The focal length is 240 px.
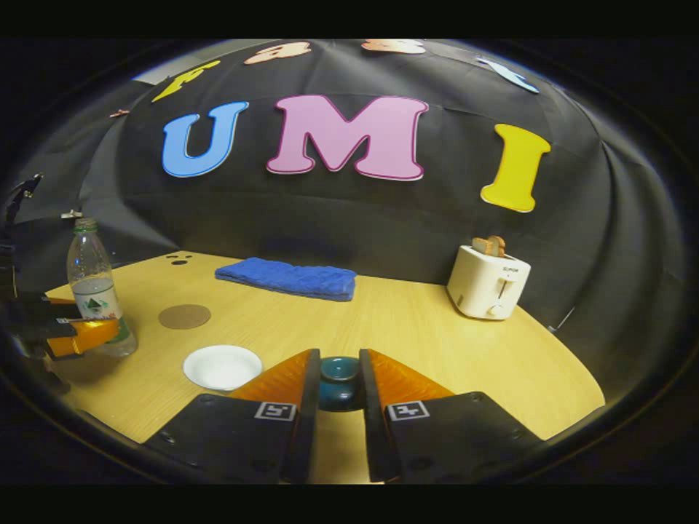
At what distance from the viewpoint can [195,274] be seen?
1.748 feet

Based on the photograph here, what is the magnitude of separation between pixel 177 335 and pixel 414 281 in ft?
1.964

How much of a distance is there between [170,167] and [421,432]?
36.85 inches

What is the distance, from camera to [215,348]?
0.693 ft

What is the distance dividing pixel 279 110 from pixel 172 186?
1.564ft

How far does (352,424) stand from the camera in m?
0.166

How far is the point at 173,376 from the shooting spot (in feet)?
0.606

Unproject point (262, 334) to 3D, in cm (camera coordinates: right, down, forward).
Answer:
(-13.4, 12.7, 32.6)

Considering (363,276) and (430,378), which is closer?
(430,378)

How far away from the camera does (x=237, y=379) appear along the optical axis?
7.54 inches

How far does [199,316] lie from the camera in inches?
13.25

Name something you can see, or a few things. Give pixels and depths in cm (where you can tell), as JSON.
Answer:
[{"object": "dark teal lid", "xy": [338, 386], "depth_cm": 11.4}, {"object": "bottle", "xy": [93, 291]}, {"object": "wooden table", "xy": [424, 327], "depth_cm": 40.1}, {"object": "folded blue towel", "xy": [286, 277], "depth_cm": 55.1}, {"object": "white toaster", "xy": [488, 283], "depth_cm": 40.4}, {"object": "round brown coaster", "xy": [184, 316], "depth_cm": 32.6}]

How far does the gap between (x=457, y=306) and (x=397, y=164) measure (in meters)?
0.406

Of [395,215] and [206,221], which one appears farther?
[206,221]

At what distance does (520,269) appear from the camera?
14.78 inches

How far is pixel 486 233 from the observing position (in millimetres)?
550

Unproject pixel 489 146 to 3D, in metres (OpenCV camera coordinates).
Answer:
(0.367, -0.341, 0.455)

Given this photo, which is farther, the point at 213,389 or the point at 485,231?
the point at 485,231
